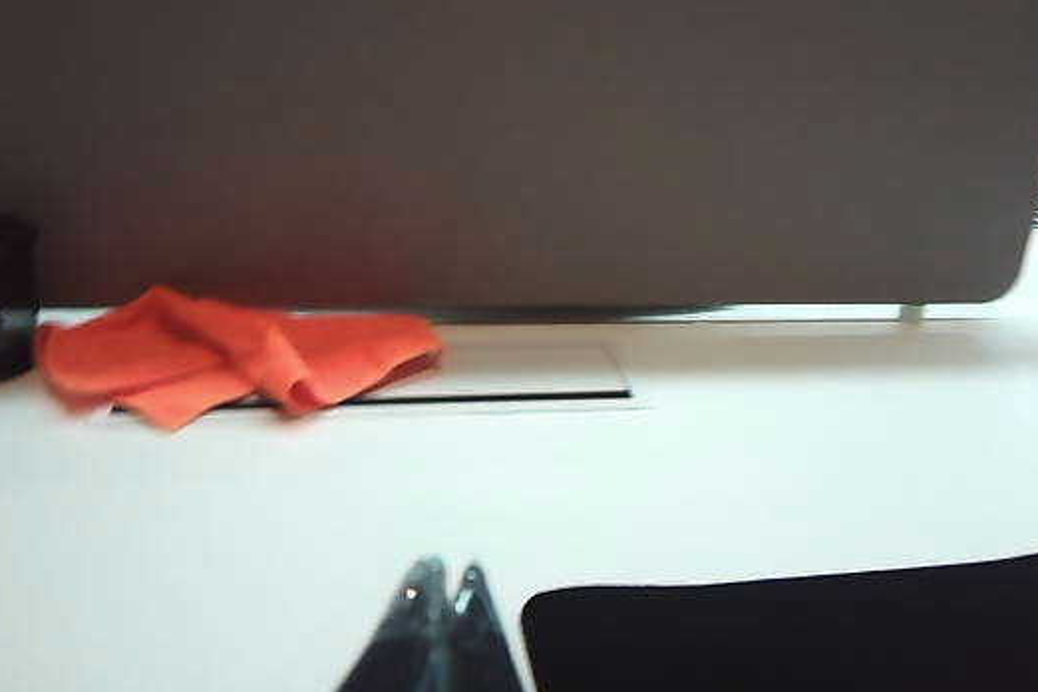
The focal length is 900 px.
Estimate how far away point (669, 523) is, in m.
0.543
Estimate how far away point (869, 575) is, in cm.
50.7
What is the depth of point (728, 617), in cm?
46.9
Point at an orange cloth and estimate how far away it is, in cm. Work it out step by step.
Position in the image: (170, 354)
Opposite edges: (37, 343), (381, 382)
Size in pixels = √((381 - 37)² + (382 - 343)²) = 346 px
Real size ≈ 25.2 cm
Distance = focal length · real size / size in pixels = 900 · 25.2 / 346 = 65.5 cm
